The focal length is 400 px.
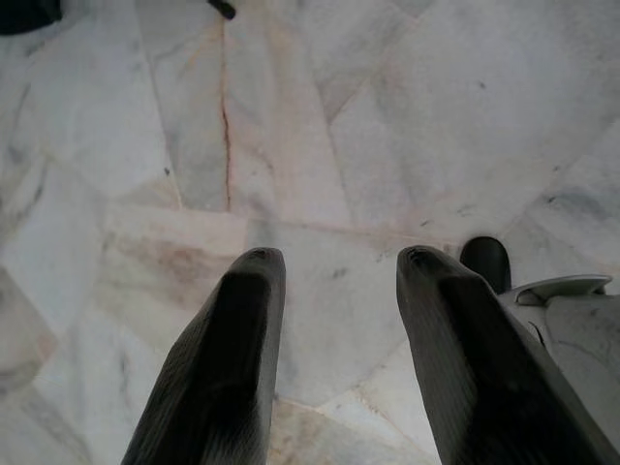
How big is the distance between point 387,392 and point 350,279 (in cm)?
19.5

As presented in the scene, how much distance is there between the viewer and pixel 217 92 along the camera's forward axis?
749 millimetres

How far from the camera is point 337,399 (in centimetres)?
66.2

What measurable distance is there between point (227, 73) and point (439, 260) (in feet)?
2.455

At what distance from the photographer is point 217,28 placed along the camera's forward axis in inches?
29.79

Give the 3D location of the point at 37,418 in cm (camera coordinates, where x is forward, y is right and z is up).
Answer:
(86.8, -61.2, -43.2)

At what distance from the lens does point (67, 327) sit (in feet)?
2.798

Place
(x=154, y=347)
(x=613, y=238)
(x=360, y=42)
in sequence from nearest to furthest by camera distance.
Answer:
(x=613, y=238) < (x=360, y=42) < (x=154, y=347)

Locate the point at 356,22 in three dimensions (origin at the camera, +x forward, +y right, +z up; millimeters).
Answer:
(670, 78, 350)

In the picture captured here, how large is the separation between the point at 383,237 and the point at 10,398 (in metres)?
0.920

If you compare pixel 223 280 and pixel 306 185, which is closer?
pixel 223 280

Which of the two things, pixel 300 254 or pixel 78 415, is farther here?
pixel 78 415

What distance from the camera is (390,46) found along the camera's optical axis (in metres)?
0.652

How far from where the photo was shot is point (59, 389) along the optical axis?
2.810 ft

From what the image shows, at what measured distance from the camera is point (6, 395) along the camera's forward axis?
0.890m

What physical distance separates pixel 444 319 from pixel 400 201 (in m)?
0.585

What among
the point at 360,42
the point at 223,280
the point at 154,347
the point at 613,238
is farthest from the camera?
the point at 154,347

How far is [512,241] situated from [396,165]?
214 mm

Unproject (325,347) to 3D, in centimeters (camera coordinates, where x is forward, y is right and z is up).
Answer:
(66.7, 2.5, -20.6)

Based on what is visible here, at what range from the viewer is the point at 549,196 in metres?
0.580

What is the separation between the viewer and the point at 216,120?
747 mm

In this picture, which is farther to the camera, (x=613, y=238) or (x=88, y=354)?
(x=88, y=354)

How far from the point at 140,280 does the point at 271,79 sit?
1.560ft
